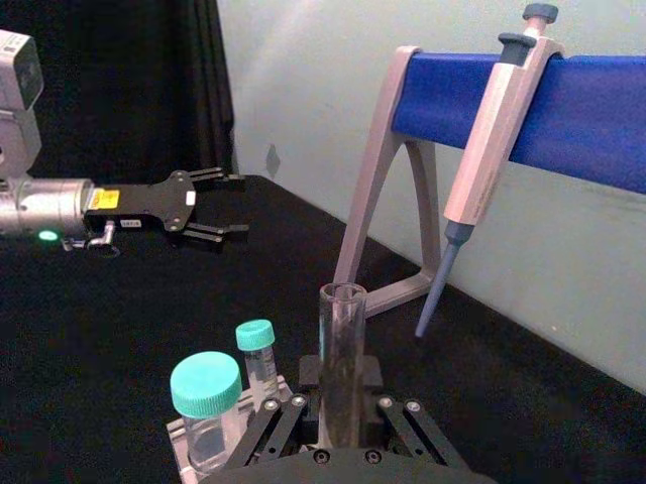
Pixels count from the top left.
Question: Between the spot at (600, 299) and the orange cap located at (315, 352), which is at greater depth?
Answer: I can't see the orange cap here.

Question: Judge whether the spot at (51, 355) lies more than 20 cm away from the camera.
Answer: Yes.

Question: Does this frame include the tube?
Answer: Yes.

